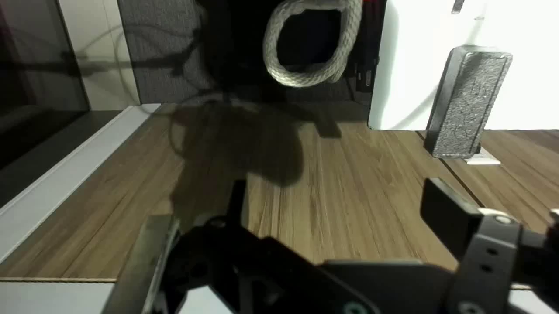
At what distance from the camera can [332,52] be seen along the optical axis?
39.3 cm

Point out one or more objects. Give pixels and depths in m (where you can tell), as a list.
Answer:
- rope-rimmed basket [312,78]
- eraser [469,100]: 0.366 m

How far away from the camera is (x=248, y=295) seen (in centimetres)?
9.9

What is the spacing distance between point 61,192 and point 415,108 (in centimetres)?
83.9

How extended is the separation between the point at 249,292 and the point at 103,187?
0.839m

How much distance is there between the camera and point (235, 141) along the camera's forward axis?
1.018 metres

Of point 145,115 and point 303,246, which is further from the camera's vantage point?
point 145,115

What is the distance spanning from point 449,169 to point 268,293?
2.756 feet

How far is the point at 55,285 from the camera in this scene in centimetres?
57.2

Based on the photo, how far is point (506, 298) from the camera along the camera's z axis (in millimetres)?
73

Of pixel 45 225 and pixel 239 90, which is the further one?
pixel 239 90

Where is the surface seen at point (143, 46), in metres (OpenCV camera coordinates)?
(-0.529, -0.429, 1.244)

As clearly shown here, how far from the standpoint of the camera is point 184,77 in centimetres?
130.1

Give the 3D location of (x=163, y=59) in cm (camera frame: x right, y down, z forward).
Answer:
(-45.6, -38.6, 126.8)

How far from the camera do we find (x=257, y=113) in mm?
1212

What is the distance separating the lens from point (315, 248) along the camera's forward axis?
606 millimetres

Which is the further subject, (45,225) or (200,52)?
(200,52)

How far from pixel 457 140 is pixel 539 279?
0.306 m
